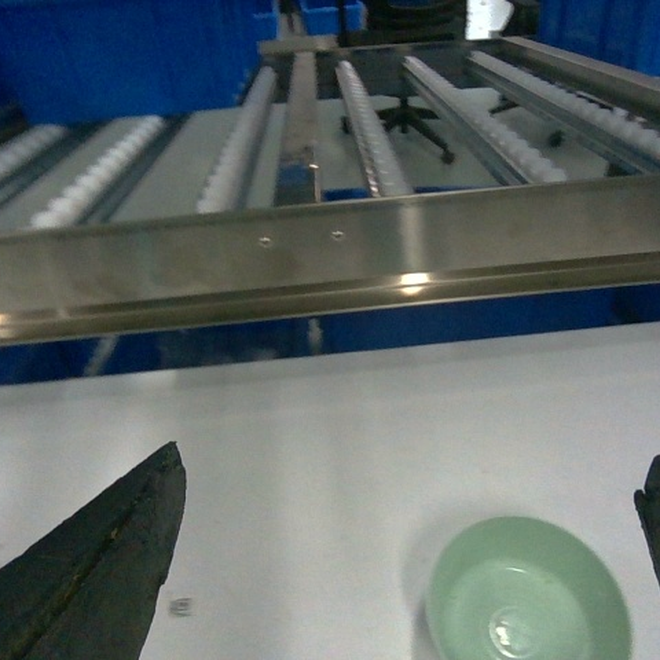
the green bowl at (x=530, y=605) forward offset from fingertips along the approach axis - 0.154 metres.
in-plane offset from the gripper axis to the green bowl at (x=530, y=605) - Right: 0.100 metres, then down: 0.270 metres.
